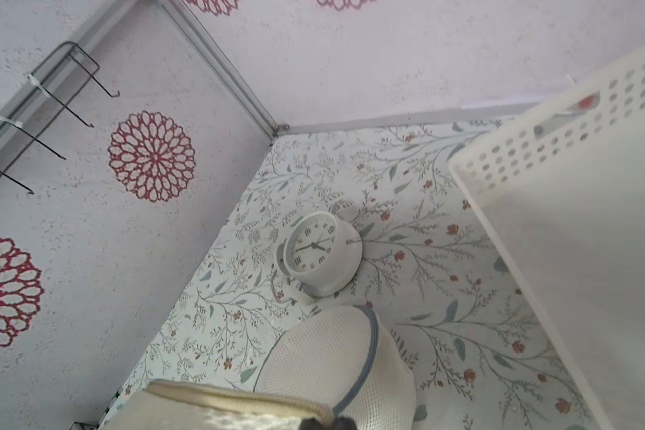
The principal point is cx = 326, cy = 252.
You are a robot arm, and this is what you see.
Estimate the offset from the camera to the white alarm clock in m, expressed along x right, y down, z forward. Answer: (-0.011, 0.012, 0.479)
